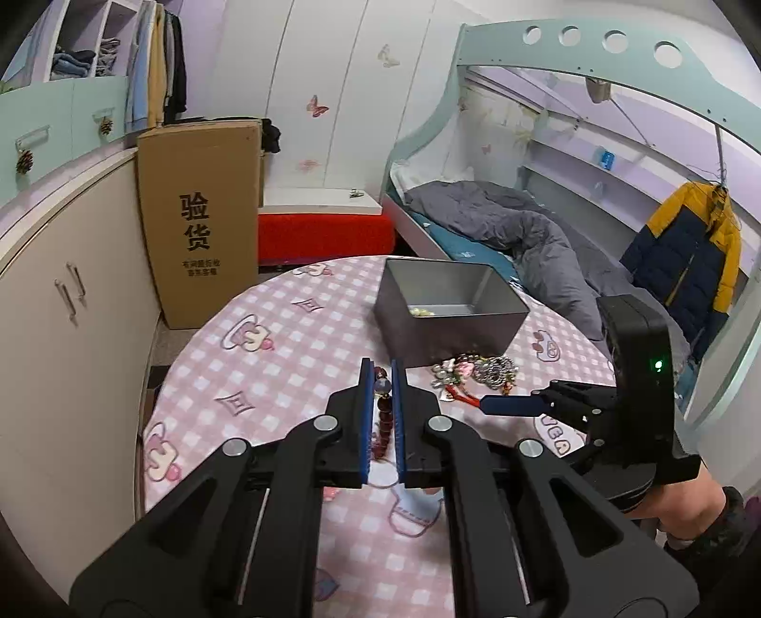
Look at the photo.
farther from viewpoint the grey metal box at pixel x=463, y=324 vs the grey duvet at pixel x=561, y=266 = the grey duvet
the grey metal box at pixel x=463, y=324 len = 16.3 centimeters
